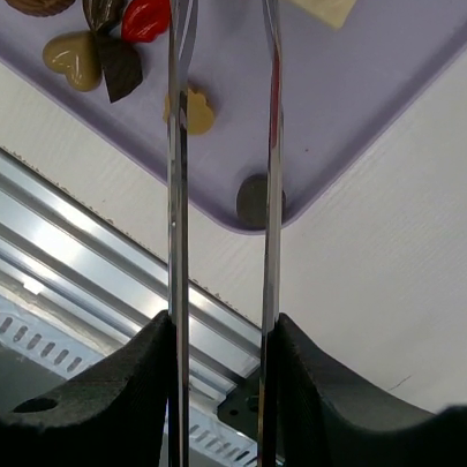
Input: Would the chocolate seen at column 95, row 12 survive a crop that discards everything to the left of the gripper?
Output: No.
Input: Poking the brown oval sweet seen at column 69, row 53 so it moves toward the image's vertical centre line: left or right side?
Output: Left.
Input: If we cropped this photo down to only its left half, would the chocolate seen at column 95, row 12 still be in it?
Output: Yes.
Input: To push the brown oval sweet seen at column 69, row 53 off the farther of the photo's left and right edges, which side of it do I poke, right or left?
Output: Left.
